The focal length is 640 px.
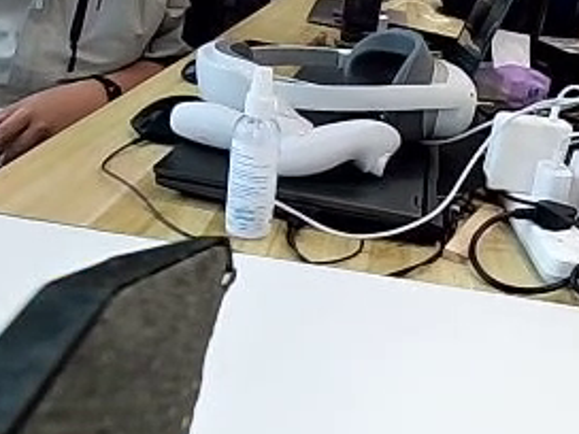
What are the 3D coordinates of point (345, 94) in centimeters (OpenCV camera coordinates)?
(5.5, -11.8, 62.7)

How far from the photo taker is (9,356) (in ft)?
0.224

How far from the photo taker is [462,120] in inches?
26.53

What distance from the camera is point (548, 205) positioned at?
576 mm

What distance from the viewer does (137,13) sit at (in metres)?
0.998

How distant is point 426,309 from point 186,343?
15.72 inches

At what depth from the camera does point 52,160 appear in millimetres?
658

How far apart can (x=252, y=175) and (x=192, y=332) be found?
1.389 feet

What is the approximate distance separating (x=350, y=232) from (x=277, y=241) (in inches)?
2.51

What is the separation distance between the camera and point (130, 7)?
99.3cm

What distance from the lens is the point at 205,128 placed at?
63.4 cm

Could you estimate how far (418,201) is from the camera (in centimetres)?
58.3

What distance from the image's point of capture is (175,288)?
86 mm

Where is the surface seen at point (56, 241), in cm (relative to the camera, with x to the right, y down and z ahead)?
(-16.4, 1.9, 51.9)

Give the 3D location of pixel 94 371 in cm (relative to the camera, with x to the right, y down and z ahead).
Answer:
(-1.9, 1.5, 7.0)
